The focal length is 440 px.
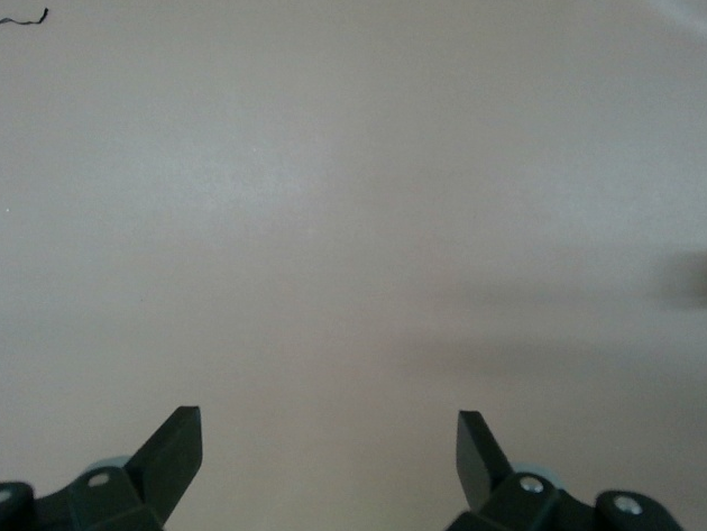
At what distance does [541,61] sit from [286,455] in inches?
26.21

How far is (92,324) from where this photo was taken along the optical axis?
0.64m

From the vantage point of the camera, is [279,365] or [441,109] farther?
[279,365]

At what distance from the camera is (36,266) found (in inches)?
24.89

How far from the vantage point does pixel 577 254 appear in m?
0.61

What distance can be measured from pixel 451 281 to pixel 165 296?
0.41 metres

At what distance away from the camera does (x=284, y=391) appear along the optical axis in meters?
0.64

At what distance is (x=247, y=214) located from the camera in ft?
2.02

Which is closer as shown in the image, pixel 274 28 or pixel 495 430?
pixel 274 28

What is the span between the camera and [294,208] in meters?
0.61

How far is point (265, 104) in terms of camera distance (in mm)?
602

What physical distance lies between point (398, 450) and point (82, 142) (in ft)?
2.09

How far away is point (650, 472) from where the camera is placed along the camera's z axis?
0.63 metres

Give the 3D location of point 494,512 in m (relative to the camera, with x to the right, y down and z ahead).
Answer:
(0.030, 0.053, 0.092)

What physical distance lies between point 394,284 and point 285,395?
0.23 m

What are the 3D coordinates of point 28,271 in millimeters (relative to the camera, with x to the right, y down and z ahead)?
(-474, 8, 633)

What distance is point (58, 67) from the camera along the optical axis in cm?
60.6

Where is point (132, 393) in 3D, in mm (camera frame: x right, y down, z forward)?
(-329, 191, 645)

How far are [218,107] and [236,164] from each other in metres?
0.08

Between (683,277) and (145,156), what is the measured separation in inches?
30.66
